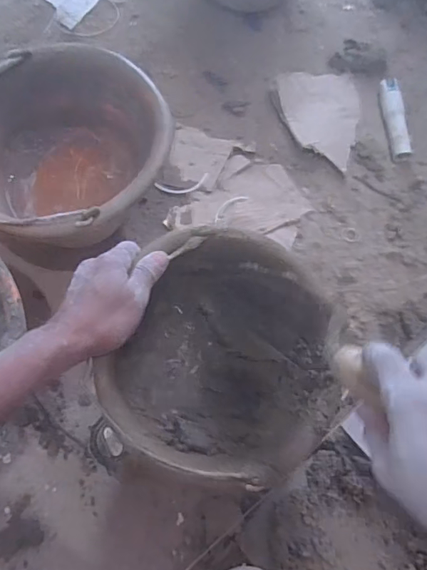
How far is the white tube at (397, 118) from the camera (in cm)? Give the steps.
Opposite edges: (385, 78), (403, 157)
Real size ≈ 12.3 cm
Apparent size = √((403 - 385)² + (157 - 78)²) = 81 px
Focal length ≈ 490 px
Distance from the camera = focal length · real size / apparent size = 490 · 12.3 / 81 = 74.4 cm
